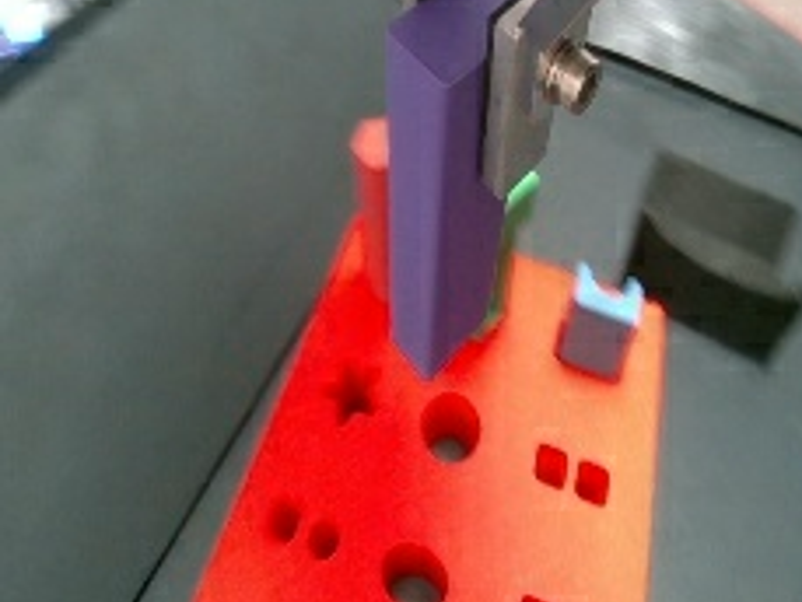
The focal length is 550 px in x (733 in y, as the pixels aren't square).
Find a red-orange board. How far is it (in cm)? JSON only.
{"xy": [544, 526], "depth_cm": 31.1}
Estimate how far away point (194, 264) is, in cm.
37.3
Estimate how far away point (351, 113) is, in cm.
47.7
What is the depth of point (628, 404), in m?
0.348
